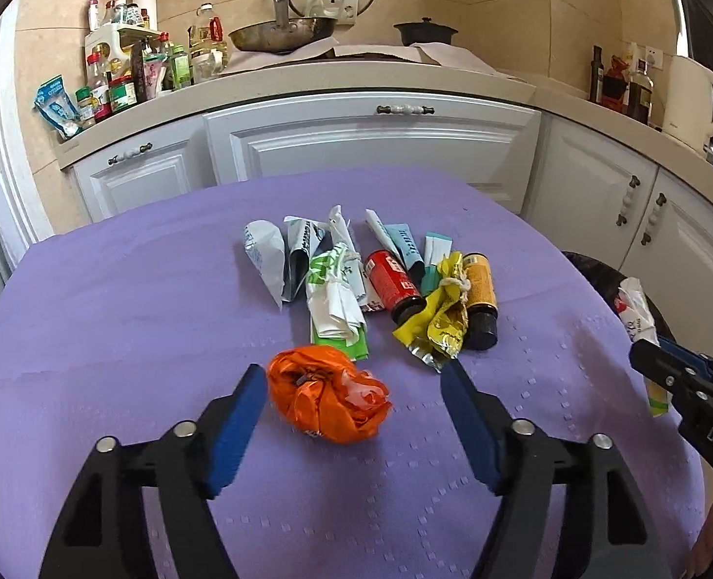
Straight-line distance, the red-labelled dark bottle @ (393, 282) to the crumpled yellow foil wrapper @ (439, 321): 44 mm.
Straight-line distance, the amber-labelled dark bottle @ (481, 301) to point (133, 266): 320 mm.
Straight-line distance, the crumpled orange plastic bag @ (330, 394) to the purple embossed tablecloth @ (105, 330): 210 mm.
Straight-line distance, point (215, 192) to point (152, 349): 264 mm.
